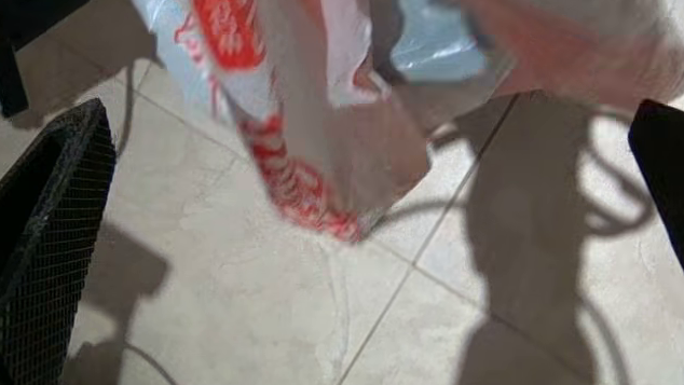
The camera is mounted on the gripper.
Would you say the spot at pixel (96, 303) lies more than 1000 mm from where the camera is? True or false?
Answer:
False.
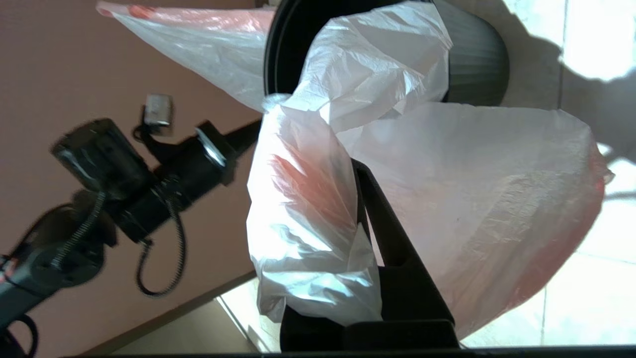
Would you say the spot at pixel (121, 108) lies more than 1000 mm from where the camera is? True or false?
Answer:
False.
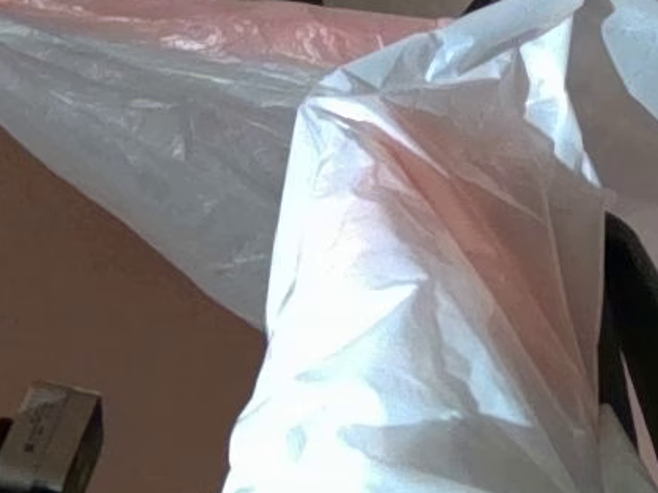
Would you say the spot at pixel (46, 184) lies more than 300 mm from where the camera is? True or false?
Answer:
True.
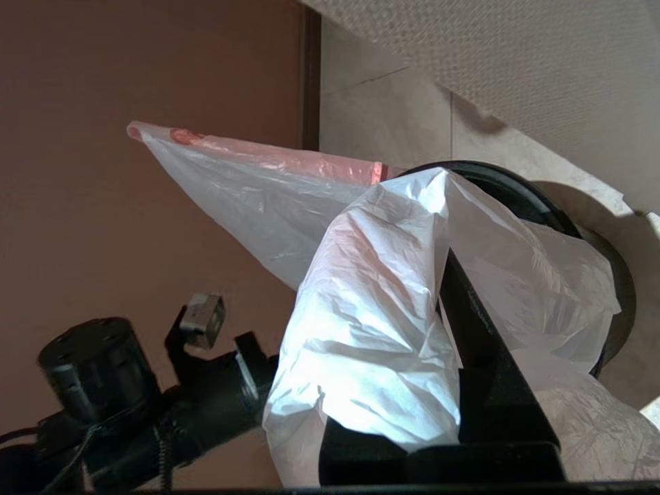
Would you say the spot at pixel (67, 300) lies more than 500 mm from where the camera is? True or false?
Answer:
True.
